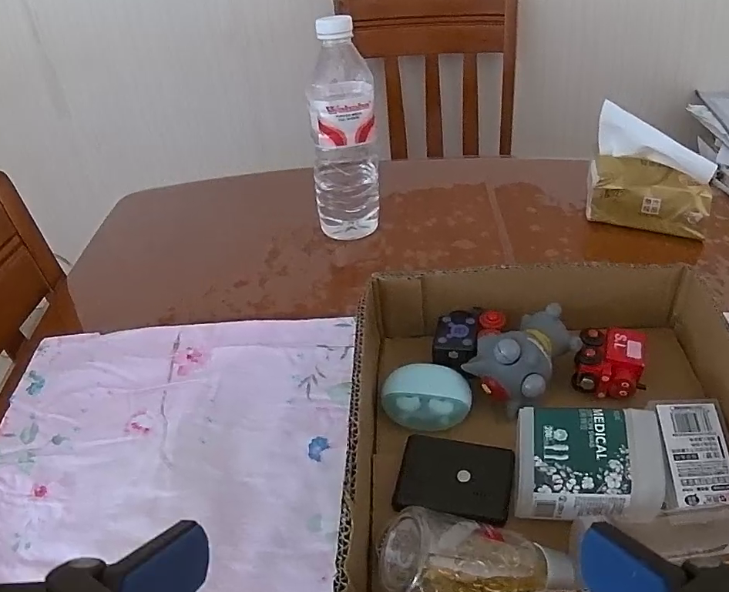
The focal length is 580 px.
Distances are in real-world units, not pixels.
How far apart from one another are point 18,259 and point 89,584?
605 millimetres

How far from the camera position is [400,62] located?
1.188 meters

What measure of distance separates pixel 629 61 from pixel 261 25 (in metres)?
0.845

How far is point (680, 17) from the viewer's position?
1096 mm

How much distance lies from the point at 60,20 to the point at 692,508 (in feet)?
4.884

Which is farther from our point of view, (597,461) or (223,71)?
(223,71)

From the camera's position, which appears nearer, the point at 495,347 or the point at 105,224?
the point at 495,347

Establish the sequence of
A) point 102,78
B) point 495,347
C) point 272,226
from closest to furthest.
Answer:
1. point 495,347
2. point 272,226
3. point 102,78

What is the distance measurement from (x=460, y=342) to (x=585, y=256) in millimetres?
214

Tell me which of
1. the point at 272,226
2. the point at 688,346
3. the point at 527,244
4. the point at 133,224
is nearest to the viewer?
the point at 688,346

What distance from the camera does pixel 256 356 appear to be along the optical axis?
0.450 metres

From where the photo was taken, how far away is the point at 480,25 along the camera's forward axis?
3.666ft

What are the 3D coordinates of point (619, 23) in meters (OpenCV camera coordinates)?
(0.567, -0.658, 1.132)

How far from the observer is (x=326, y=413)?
1.316ft

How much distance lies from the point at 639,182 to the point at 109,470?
1.794 feet

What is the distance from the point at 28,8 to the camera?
43.13 inches

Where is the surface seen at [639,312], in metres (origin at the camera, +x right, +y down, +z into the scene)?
(0.216, 0.008, 0.416)

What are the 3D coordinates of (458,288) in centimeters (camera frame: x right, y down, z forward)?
(6.8, -0.6, 41.2)

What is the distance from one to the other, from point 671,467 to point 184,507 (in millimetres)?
313

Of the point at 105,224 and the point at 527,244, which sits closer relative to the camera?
the point at 527,244

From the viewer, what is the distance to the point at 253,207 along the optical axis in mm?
652

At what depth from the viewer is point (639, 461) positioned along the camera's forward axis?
10.87 inches

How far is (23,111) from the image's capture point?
4.144 feet
